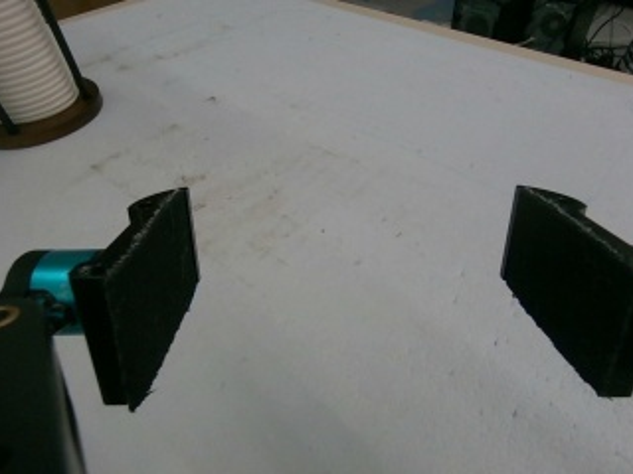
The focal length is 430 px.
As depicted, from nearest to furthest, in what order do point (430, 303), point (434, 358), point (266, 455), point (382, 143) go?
point (266, 455)
point (434, 358)
point (430, 303)
point (382, 143)

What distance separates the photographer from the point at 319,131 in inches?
13.15

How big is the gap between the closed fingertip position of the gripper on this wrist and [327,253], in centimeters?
13.1

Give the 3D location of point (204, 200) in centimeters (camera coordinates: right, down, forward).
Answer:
(-7.3, -2.4, 28.0)

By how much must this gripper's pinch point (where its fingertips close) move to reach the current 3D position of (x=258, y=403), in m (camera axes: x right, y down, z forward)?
(-0.034, 0.065, 0.071)

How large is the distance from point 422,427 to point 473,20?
5.149 ft

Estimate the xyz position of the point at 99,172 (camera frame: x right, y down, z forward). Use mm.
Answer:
(-155, -46, 307)

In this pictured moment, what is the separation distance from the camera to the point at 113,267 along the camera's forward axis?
0.238 ft

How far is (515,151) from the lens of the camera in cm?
30.7

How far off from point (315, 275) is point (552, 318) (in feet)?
0.493

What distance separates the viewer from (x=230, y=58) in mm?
440

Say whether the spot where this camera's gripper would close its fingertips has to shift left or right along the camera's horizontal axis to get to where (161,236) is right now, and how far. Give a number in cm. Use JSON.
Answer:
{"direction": "left", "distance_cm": 4.2}

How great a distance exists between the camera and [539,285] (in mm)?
96

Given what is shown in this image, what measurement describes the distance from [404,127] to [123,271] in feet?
0.961

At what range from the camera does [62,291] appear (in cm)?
7.8

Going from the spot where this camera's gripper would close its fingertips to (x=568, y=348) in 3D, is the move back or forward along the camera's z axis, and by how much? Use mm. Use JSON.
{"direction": "back", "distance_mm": 26}

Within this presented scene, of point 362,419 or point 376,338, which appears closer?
point 362,419

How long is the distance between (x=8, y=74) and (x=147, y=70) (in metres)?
0.138

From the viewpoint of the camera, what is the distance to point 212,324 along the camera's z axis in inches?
8.38

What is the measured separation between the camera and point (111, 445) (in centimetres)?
17.4

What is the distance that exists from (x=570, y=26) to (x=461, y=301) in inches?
62.98

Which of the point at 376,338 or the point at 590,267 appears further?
the point at 376,338

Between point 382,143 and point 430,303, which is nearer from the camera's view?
point 430,303

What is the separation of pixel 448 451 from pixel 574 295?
110mm

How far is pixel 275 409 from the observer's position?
0.182m

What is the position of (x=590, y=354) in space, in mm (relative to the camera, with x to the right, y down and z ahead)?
(52, 22, 81)

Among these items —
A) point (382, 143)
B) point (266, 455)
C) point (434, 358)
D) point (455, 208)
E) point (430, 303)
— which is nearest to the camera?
point (266, 455)
